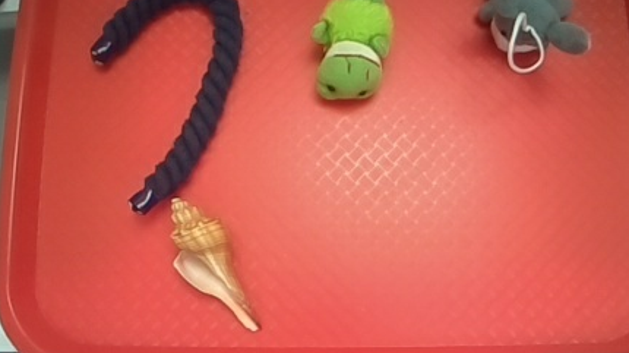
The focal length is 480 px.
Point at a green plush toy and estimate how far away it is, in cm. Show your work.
Position in the image: (354, 35)
Endpoints: (312, 32), (392, 32)
Apparent span = 392 − 312 = 80 px
Actual span ≈ 4.6 cm
Depth = focal length × actual span ÷ apparent span = 480 × 4.6 ÷ 80 = 27.6 cm
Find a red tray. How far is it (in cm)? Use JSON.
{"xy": [490, 258], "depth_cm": 28.5}
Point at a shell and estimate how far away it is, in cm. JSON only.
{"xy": [209, 264], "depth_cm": 26.0}
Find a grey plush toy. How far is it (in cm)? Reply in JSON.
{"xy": [530, 16], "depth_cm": 25.1}
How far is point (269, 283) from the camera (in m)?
0.28
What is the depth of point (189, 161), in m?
0.28
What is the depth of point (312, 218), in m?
0.28
